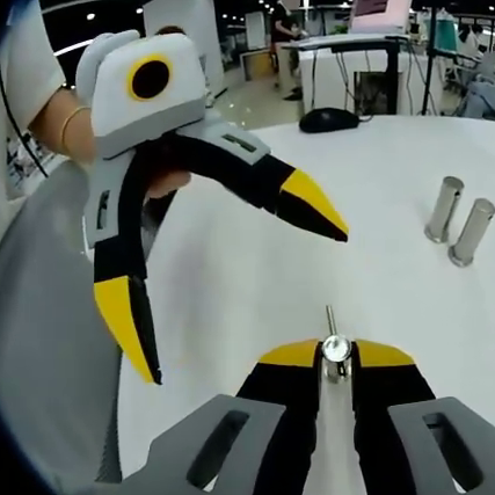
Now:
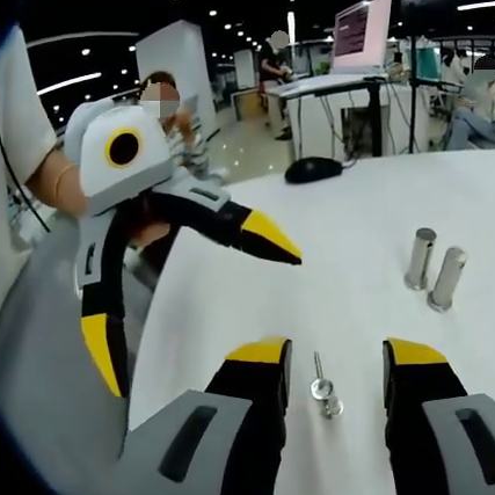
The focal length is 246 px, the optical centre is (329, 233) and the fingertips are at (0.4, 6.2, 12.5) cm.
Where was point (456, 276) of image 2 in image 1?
[483, 228]
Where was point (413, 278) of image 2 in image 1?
[434, 230]
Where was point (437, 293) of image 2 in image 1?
[460, 247]
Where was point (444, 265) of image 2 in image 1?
[471, 217]
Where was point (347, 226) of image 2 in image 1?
[364, 176]
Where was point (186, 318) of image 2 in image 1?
[199, 281]
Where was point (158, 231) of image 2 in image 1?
[179, 181]
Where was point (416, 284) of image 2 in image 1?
[437, 236]
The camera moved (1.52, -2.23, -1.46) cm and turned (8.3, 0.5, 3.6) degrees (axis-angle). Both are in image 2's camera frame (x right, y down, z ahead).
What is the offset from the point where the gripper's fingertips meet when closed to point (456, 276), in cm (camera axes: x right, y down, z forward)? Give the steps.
Match in image 1: (483, 228)
Lens distortion: too large to triangulate
Depth by eye: about 18.5 cm
Right of the camera: about 10.6 cm
Down from the camera: about 3.6 cm
Offset = (right, down, depth) - fingertips = (10.6, 3.6, 18.5) - (0.4, 6.2, 12.5) = (10.2, -2.6, 6.0) cm
Between the fingers? no
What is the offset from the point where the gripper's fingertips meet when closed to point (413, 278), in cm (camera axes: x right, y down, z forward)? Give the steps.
Match in image 1: (434, 230)
Lens distortion: too large to triangulate
Depth by eye: about 23.2 cm
Right of the camera: about 8.3 cm
Down from the camera: about 4.5 cm
Offset = (right, down, depth) - fingertips = (8.3, 4.5, 23.2) - (0.4, 6.2, 12.5) = (7.9, -1.7, 10.7) cm
Between the fingers? no
